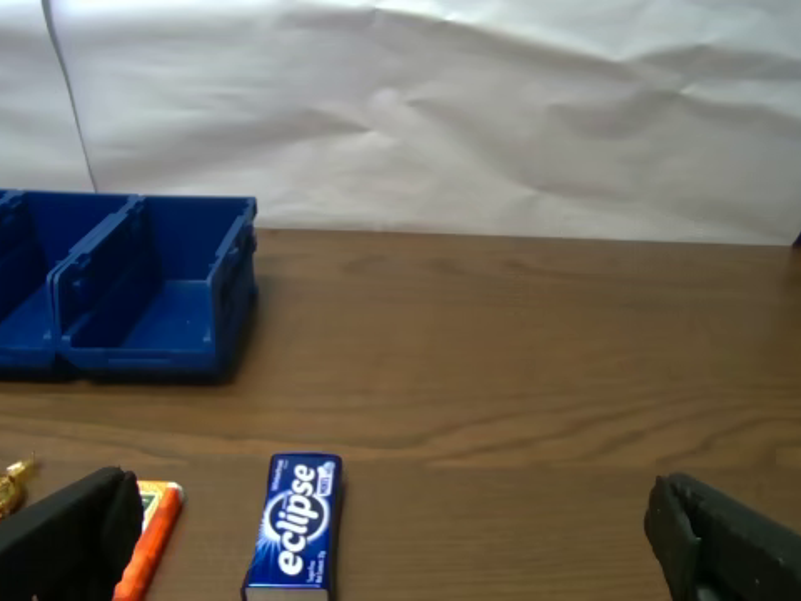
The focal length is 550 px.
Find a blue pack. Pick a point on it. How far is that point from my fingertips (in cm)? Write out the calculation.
Where the fingertips would meet: pixel (400, 473), depth ≈ 9.9 cm
Blue pack: pixel (292, 565), depth ≈ 23.7 cm
Forward = object depth - fingertip depth = 23.7 - 9.9 = 13.8 cm
Right of the fingertips ≈ -4.7 cm
Down from the fingertips ≈ 8.2 cm
Total distance = sqrt(forward^2 + right^2 + down^2) = sqrt(13.8^2 + (-4.7)^2 + 8.2^2) = 16.7 cm
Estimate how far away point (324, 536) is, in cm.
25.0
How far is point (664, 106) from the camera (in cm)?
55.0
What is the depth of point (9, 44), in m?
0.497
